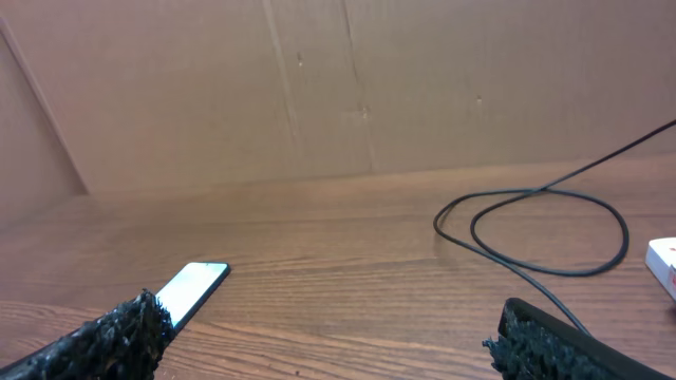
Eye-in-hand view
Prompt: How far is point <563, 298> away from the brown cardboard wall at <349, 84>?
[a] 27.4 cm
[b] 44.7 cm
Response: [b]

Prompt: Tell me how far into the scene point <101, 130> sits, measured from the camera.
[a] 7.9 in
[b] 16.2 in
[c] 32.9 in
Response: [c]

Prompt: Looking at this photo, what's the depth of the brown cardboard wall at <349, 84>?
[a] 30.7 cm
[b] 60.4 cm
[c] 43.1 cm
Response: [b]

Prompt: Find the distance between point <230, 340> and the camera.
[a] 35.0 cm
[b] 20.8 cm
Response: [a]

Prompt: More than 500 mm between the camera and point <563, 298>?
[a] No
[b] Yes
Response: [a]

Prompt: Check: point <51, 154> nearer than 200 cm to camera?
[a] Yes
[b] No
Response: [a]

